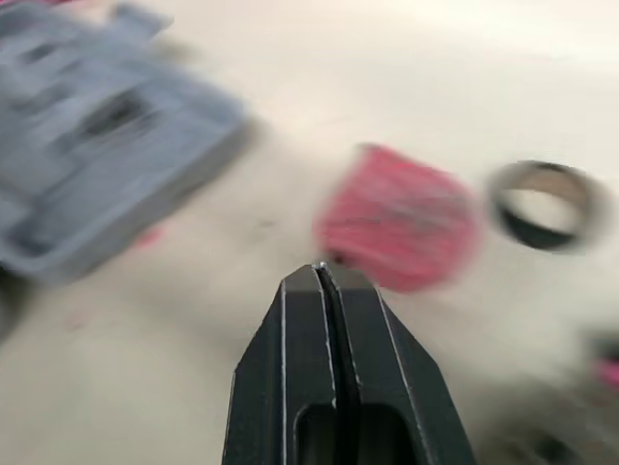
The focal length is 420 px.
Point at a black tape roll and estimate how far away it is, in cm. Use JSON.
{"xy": [557, 180], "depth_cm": 20.0}
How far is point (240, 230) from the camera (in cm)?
18.9
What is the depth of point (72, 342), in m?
0.158
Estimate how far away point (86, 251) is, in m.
0.164
